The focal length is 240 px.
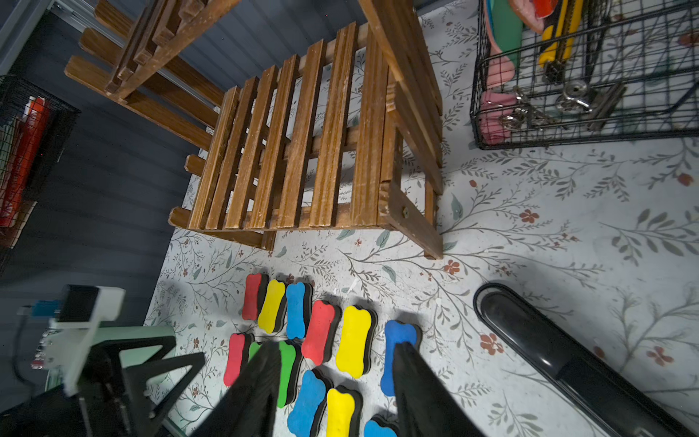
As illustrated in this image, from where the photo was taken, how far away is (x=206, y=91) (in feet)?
1.191

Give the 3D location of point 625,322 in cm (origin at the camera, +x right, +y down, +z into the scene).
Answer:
(23.5, 8.2, 20.0)

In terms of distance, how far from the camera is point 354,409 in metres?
0.273

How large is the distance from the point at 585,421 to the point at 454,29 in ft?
1.478

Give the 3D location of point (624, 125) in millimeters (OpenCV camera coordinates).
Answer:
(272, -79, 233)

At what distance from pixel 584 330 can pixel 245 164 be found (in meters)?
0.365

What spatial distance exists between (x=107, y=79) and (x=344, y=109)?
0.884 ft

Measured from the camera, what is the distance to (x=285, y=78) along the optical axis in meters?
0.301

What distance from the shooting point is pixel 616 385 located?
6.50 inches

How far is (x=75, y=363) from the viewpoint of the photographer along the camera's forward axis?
0.233 meters

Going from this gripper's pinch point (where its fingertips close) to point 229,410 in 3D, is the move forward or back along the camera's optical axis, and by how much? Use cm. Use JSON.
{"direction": "back", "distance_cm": 3.3}

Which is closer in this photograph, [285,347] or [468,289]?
[468,289]

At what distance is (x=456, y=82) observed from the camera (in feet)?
1.124

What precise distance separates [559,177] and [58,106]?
756 millimetres

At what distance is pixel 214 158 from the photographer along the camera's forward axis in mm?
342

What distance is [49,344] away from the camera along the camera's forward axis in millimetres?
236

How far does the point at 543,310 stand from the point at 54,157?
73.8 centimetres

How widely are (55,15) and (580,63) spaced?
3.142 feet

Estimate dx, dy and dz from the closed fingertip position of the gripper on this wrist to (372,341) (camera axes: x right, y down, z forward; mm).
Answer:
(41, 94, 203)

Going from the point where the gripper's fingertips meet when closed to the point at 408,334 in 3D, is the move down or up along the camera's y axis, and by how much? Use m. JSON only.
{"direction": "down", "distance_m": 0.071}

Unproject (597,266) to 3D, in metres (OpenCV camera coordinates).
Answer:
(0.231, 0.043, 0.218)

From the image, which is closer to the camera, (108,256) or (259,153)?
(259,153)

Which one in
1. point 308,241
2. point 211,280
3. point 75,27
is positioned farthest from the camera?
point 75,27

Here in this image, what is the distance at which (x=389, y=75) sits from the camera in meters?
0.213

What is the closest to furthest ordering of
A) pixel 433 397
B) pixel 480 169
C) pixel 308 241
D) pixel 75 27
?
1. pixel 433 397
2. pixel 480 169
3. pixel 308 241
4. pixel 75 27

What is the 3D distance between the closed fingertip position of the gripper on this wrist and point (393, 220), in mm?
93

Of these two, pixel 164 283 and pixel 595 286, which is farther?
pixel 164 283
